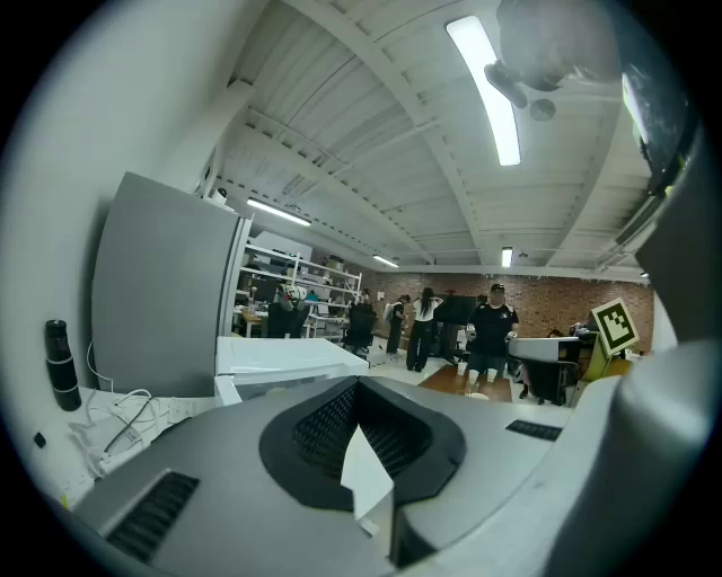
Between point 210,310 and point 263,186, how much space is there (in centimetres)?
297.9

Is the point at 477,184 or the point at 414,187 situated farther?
the point at 414,187

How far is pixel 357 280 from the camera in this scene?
4.914m

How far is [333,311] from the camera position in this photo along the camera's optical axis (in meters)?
4.525

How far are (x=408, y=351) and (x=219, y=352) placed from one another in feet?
10.557

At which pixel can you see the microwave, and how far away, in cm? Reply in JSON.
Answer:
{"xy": [282, 358], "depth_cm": 45.7}

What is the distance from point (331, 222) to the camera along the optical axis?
374.2 centimetres

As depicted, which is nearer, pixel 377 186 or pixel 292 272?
pixel 377 186

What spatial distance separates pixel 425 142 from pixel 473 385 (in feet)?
7.492

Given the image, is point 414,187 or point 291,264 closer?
point 414,187

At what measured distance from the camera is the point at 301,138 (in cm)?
150.7

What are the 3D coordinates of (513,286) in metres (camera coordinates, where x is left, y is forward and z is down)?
(-4.122, 3.733, -0.059)

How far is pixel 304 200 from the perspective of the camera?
114.47 inches

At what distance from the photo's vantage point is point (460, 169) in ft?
5.286

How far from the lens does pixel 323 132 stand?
143.9 cm

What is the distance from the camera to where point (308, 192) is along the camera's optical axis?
2.367 meters

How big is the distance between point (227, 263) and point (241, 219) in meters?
0.194

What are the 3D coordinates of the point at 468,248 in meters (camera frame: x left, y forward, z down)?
(-2.595, 3.695, -0.985)
